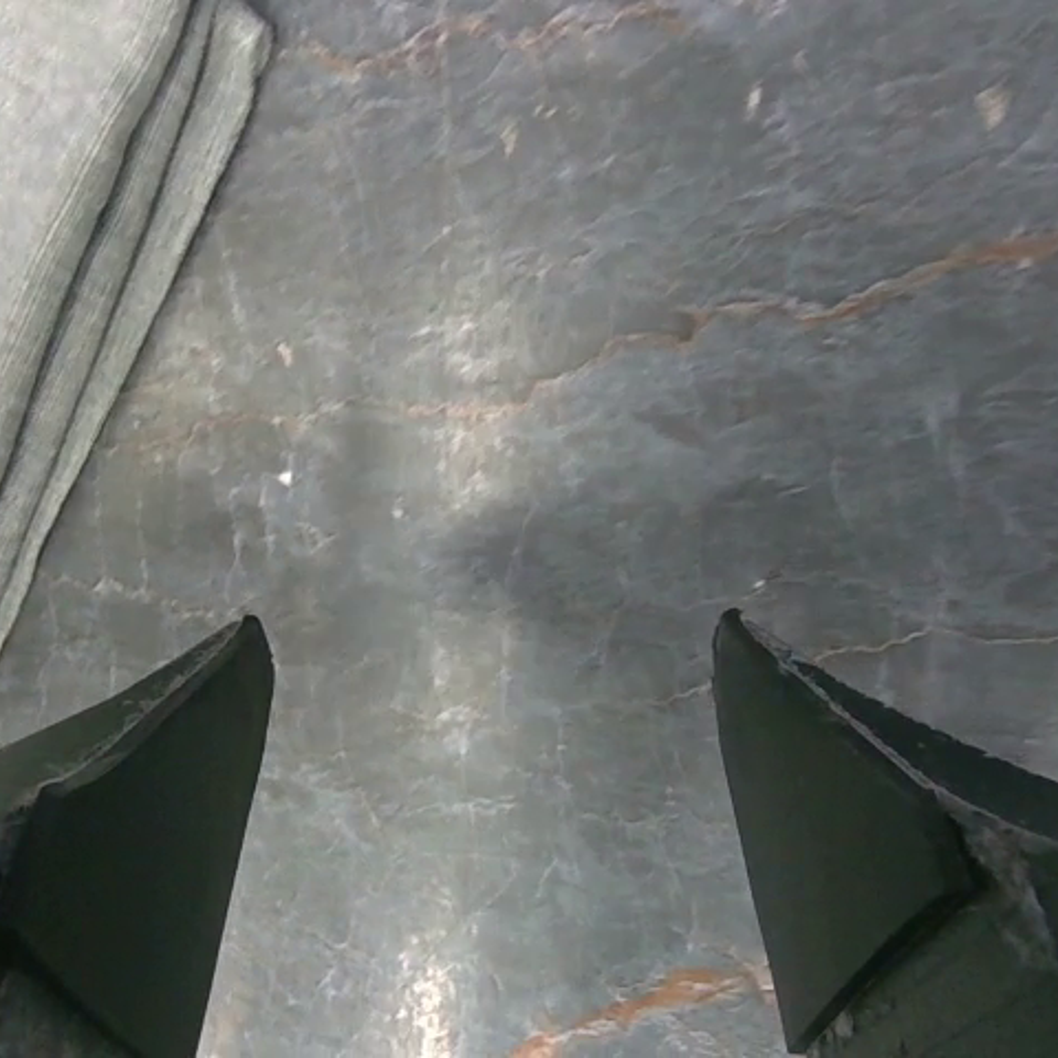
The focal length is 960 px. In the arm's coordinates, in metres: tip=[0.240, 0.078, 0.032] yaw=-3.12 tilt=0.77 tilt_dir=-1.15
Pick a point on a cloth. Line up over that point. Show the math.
Cloth: at (20, 142)
Where the gripper would land: (542, 598)
Gap right in the picture ≈ -0.107 m
Gap up in the picture ≈ 0.086 m
Picture right, in the arm's axes = (cos(yaw), sin(yaw)) = (cos(-3.12), sin(-3.12)) = (-1.000, -0.022)
Picture up, in the arm's axes = (-sin(yaw), cos(yaw)) = (0.022, -1.000)
Move = gap right × picture right + gap up × picture up = -0.107 × (-1.000, -0.022) + 0.086 × (0.022, -1.000) = (0.109, -0.084) m
New position = tip + move = (0.240, 0.078) + (0.109, -0.084) = (0.349, -0.006) m
Length of the move = √(0.109² + (-0.084)²) = 0.138 m
Lined up before the move (within 0.02 m)? 0.138 ≥ 0.02, so no
